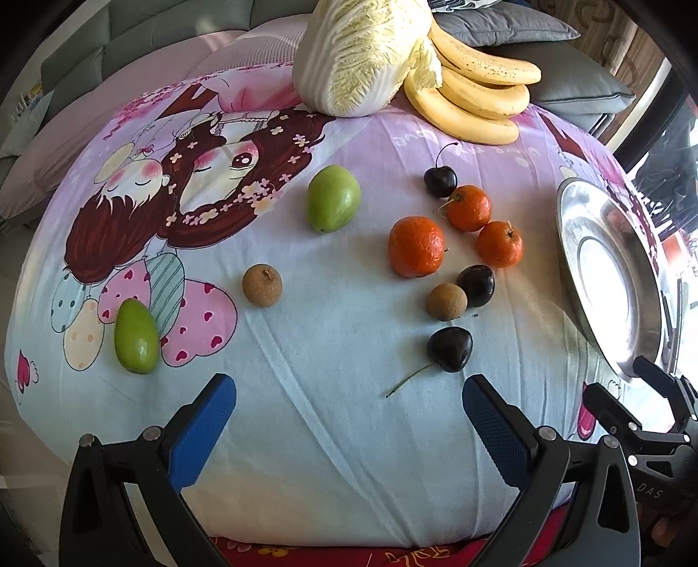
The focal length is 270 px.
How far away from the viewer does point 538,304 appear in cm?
17.6

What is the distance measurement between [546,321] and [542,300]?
18 mm

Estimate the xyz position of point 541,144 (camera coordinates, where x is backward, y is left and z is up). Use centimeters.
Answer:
(-25.6, -27.3, 22.0)

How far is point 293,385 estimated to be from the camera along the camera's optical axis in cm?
15.2

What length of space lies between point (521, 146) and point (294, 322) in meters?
0.341

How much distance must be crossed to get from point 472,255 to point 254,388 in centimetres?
18.1

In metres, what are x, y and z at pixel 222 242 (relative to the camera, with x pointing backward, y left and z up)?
(-0.182, 0.094, 0.043)

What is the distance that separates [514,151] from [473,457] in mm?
321

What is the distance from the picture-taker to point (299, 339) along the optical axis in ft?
0.531

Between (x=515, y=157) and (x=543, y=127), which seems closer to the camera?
(x=515, y=157)

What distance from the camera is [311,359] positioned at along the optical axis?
158 millimetres

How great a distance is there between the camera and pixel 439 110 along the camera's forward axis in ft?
0.701

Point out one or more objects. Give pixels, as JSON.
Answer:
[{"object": "napa cabbage", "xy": [362, 57]}, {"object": "steel bowl", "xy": [567, 244]}]

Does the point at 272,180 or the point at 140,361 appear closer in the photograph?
the point at 140,361

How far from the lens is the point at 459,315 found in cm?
16.2

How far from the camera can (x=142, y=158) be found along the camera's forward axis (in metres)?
0.200

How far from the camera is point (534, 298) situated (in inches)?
7.01

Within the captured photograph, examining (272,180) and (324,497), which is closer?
(324,497)
